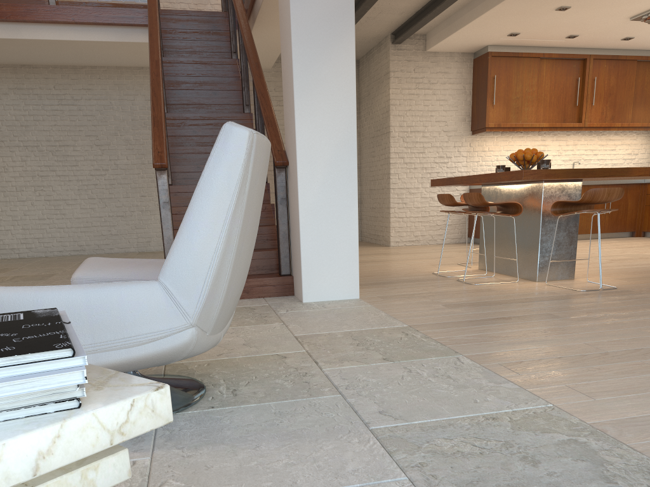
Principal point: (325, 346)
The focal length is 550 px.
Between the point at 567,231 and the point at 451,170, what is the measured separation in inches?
169

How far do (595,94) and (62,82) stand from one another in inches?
321

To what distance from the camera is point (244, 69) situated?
589 centimetres

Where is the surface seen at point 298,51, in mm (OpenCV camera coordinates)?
(-183, -2002, 3753)

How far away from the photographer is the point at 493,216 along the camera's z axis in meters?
4.98

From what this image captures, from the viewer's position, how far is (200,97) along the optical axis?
6262 mm

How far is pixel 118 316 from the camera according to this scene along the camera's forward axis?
66.7 inches

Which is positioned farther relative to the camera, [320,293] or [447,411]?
[320,293]

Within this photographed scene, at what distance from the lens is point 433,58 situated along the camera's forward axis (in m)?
8.17

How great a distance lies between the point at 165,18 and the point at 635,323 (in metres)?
7.01

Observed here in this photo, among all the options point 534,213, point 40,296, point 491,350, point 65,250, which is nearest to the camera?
point 40,296

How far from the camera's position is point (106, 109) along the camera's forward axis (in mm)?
8715

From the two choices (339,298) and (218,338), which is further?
(339,298)

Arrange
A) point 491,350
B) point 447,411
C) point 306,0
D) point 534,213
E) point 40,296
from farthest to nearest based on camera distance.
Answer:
point 534,213, point 306,0, point 491,350, point 447,411, point 40,296

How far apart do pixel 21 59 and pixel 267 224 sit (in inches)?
227

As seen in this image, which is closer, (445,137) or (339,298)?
(339,298)

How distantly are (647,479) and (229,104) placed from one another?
5.88 m

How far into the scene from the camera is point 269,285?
444 centimetres

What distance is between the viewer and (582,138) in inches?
356

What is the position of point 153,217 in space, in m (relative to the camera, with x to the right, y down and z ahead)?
(-2.87, -2.17, 9.26)

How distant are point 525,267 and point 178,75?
4.48m

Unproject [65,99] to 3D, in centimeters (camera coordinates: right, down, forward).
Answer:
(-402, -382, 855)

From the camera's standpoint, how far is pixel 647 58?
8.47 metres
